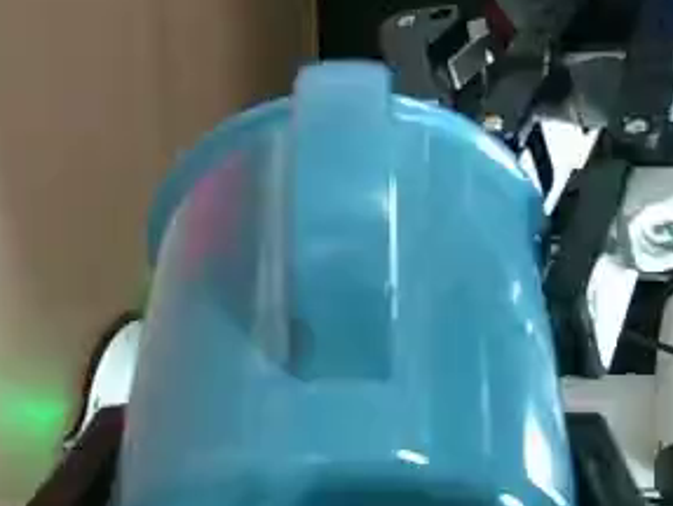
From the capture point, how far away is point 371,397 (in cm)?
11.4

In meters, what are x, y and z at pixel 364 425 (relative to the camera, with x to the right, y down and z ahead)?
(0.004, 0.020, 0.112)

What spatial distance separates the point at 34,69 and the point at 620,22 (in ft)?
2.176

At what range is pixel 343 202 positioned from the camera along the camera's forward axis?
0.116 meters

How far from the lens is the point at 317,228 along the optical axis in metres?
0.114

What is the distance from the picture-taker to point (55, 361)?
889 mm

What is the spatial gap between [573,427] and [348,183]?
5.3 centimetres

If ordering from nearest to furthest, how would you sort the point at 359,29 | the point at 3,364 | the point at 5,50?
the point at 5,50 < the point at 3,364 < the point at 359,29

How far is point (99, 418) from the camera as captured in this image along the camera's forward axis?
0.145 m

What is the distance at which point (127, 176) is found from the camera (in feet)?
3.136

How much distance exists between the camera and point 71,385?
3.028 feet

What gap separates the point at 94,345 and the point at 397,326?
34.41 inches

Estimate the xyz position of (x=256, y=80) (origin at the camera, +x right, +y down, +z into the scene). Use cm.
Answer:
(-10.8, -23.6, 123.6)

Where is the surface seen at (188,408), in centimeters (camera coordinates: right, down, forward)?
(-1.9, 1.9, 12.0)

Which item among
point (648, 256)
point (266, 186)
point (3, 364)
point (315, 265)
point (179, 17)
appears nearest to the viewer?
point (315, 265)

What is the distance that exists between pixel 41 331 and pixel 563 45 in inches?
28.54

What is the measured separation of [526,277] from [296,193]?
0.136 ft

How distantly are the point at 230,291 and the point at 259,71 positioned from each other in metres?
1.145

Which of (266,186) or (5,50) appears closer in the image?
(266,186)

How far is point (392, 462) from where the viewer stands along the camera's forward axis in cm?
11.0

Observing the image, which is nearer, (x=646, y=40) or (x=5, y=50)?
(x=646, y=40)

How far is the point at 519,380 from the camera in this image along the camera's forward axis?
12.4 cm

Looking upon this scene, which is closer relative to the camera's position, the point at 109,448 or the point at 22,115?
the point at 109,448
